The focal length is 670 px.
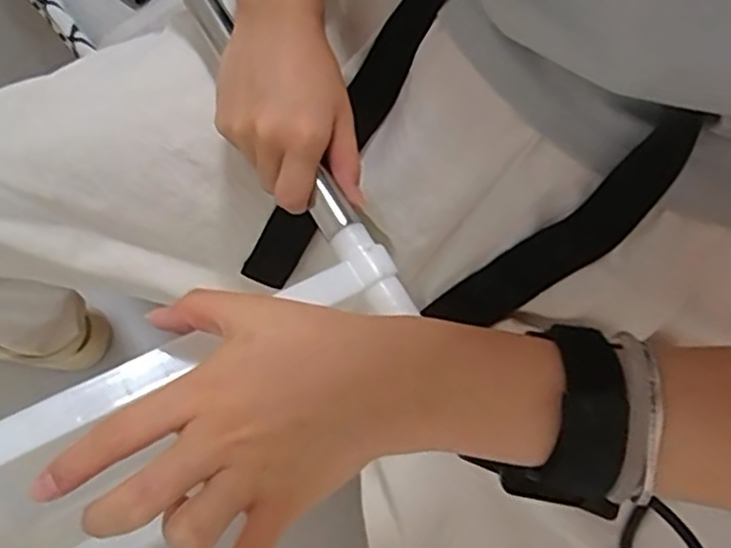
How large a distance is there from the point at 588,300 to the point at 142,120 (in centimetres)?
29.2

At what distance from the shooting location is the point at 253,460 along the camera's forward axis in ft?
0.848

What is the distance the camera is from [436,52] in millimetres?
361

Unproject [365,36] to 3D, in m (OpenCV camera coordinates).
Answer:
(-0.001, -0.147, 0.404)

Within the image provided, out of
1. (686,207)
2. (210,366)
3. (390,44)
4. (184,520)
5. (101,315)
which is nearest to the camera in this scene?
(184,520)

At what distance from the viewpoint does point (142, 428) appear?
10.22 inches

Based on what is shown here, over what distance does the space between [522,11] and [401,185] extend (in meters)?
0.119

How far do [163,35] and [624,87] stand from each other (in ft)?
1.070

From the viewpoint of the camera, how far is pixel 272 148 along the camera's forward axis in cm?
34.8

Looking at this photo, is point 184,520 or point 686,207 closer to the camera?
point 184,520

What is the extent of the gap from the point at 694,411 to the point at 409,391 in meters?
0.111

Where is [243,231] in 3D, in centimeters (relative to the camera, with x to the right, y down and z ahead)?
(-8.4, -2.9, 45.0)

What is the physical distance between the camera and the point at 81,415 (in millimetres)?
291

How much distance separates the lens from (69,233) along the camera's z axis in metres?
0.442

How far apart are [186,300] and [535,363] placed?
0.147 meters

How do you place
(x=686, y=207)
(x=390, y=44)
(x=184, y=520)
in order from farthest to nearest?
(x=390, y=44) → (x=686, y=207) → (x=184, y=520)

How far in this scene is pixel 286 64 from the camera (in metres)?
0.349

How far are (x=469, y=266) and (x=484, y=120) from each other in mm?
94

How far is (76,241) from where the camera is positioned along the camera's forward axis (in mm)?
446

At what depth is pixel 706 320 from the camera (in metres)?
0.370

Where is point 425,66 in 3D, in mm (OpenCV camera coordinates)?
(33, -115, 368)

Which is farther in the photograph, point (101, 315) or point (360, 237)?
point (101, 315)
